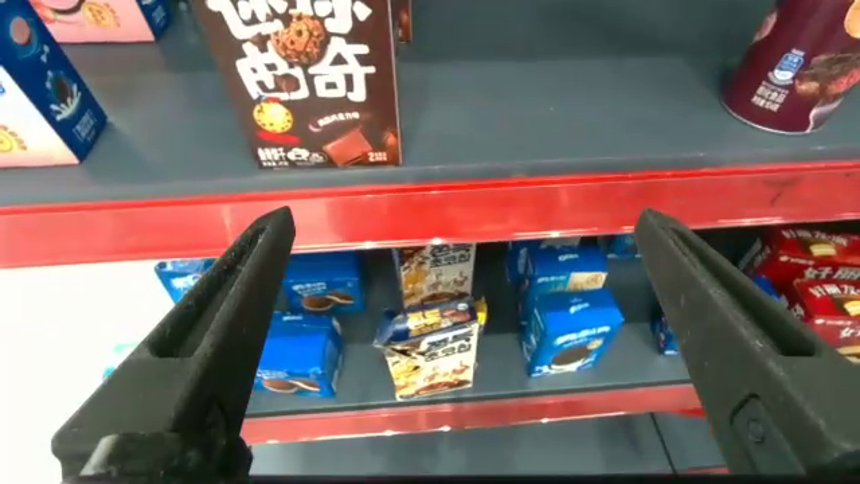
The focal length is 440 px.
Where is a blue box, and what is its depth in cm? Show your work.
Pixel: (574, 323)
Opposite edges: (523, 337), (621, 324)
Span in the image = sqrt((621 - 523)**2 + (337 - 324)**2) = 99 px
Physical span ~ 11.9 cm
Distance from the camera = focal length * physical span / span in the image = 440 * 11.9 / 99 = 52.9 cm
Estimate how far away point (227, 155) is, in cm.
27.7
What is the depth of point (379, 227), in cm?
26.9
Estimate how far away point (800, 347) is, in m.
0.079
